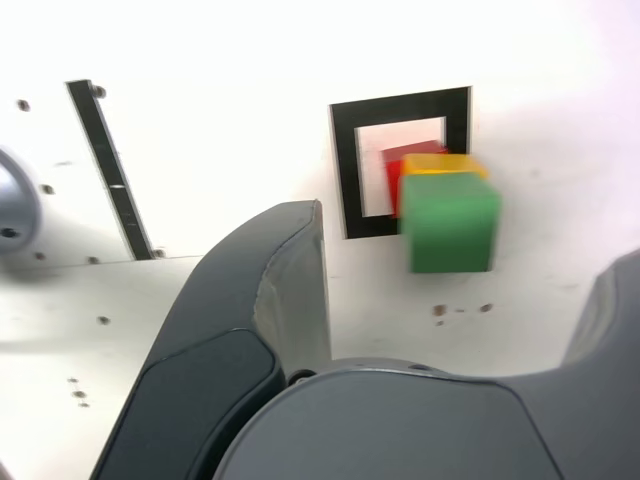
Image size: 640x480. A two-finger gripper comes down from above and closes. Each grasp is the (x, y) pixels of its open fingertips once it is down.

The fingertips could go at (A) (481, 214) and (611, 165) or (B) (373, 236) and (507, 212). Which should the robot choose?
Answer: B

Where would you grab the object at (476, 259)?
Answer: [[384, 249], [508, 187]]

